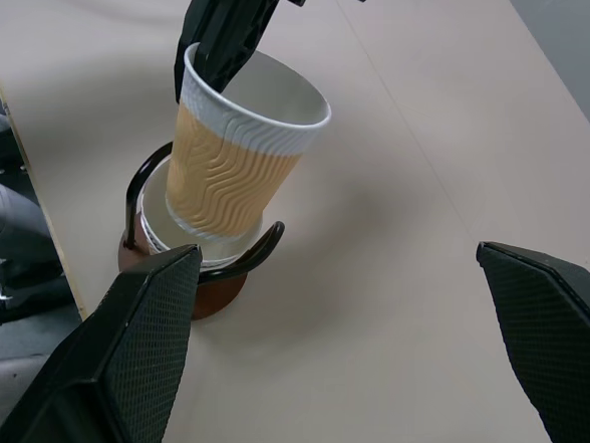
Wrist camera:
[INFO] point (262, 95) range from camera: 226mm
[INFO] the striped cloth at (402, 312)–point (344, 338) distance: not found
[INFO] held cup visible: Y
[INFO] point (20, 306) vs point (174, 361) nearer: point (174, 361)
